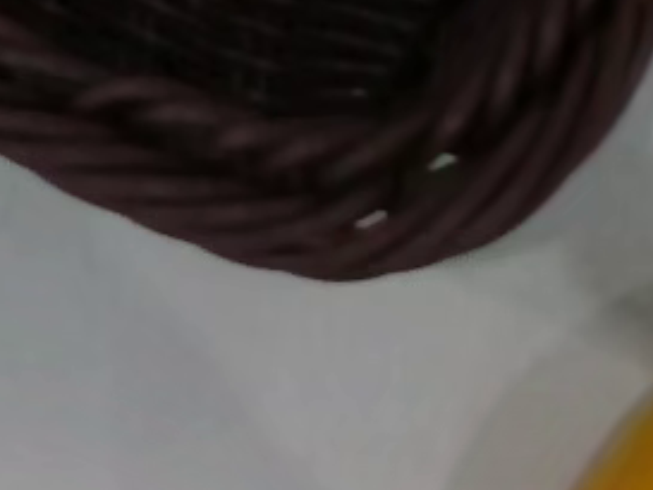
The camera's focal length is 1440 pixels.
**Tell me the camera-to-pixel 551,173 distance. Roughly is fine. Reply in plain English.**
Around 6 in.

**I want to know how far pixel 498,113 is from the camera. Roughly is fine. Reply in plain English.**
It's roughly 6 in from the lens.

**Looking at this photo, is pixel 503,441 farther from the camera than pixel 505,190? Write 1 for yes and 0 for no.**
1

